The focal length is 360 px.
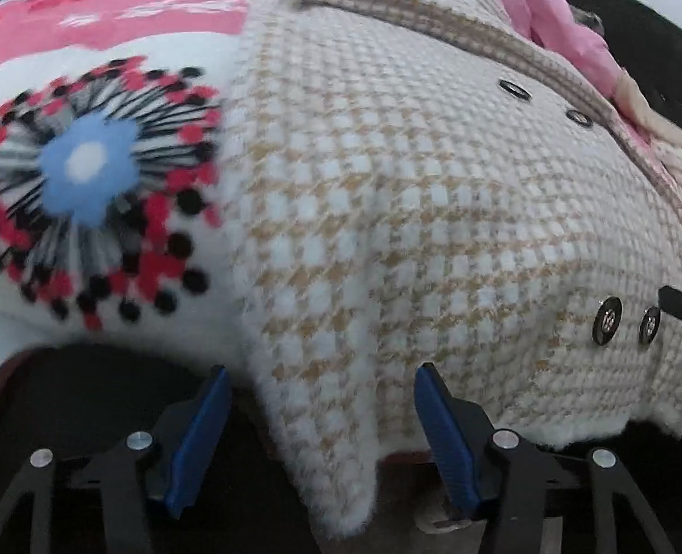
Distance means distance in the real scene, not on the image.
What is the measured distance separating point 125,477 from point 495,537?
0.222 feet

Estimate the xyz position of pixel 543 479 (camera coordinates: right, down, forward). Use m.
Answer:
(0.040, 0.039, 0.054)

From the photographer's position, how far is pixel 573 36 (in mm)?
458

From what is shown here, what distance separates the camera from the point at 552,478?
5.4cm

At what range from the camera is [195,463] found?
6.8 centimetres

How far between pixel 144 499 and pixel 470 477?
63 millimetres

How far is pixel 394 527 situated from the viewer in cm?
49.9

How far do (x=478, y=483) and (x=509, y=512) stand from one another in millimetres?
11

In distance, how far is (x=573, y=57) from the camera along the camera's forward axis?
0.480 m

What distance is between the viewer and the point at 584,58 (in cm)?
47.8

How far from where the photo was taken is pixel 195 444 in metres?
0.070

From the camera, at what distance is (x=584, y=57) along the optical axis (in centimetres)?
47.7

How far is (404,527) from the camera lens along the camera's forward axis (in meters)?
0.500

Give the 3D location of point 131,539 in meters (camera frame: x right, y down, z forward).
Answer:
(-0.033, 0.042, 0.038)

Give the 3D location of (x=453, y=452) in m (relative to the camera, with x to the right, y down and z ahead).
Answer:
(0.025, 0.039, 0.070)
